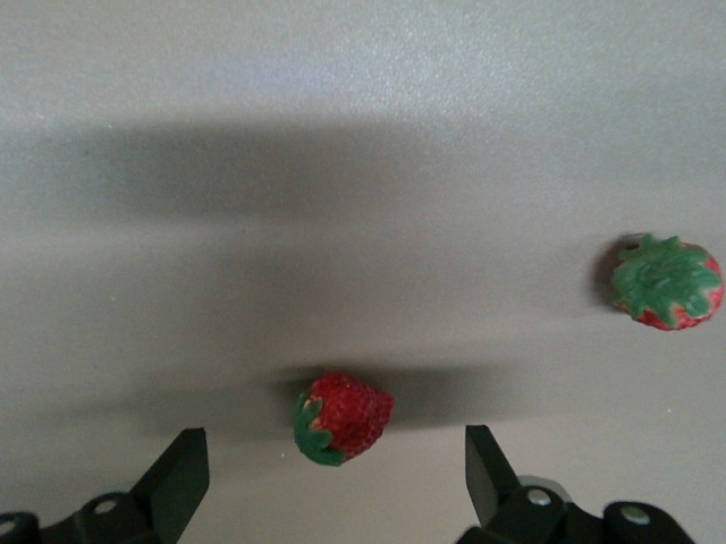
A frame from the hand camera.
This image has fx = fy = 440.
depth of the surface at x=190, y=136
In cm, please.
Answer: 13.6 centimeters
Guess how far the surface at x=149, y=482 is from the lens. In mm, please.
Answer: 116 millimeters
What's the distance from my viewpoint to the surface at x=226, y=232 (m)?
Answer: 0.147 meters
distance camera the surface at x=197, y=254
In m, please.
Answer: 0.149 meters
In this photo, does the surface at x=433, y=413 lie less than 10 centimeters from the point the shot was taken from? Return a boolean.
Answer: False
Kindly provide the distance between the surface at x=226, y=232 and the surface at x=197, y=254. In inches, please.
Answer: 0.5 inches
